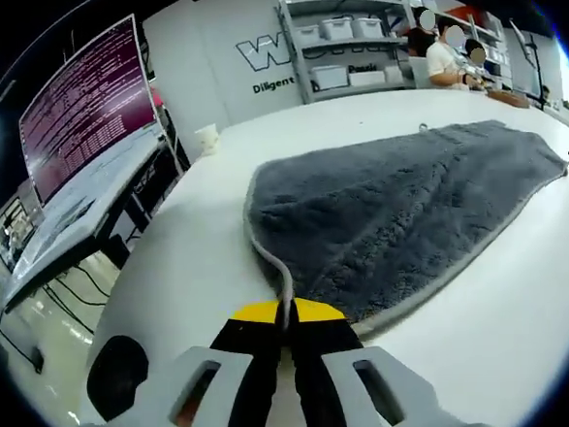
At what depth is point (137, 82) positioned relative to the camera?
0.665ft

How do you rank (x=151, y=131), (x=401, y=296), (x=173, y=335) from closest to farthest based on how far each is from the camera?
(x=401, y=296) → (x=173, y=335) → (x=151, y=131)

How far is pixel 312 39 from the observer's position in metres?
1.599

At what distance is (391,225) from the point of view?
0.500ft

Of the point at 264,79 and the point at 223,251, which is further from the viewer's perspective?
the point at 264,79

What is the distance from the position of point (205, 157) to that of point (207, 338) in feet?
1.836

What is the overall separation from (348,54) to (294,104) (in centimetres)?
106.5

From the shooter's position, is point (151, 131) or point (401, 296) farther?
point (151, 131)

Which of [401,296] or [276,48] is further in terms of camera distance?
[276,48]

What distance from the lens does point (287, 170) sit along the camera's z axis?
29.4cm

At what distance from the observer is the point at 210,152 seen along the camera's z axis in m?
0.589

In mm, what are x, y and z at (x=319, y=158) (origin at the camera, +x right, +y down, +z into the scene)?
(53, -83, 301)

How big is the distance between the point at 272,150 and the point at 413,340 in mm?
424

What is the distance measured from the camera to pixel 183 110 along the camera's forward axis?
2.102 meters

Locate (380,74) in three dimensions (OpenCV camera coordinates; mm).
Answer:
(1188, -1713, 1909)

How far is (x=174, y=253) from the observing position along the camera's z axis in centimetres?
23.1

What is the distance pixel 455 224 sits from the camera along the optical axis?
13.4 centimetres

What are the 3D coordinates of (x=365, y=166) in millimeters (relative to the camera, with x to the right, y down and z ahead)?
(106, -61, 247)

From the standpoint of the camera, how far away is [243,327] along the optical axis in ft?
0.261

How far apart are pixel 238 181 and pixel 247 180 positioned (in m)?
0.019

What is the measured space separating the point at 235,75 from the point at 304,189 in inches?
102.58

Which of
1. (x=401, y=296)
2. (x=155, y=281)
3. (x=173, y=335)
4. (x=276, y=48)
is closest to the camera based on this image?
(x=401, y=296)

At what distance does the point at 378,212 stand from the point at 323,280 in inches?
3.22
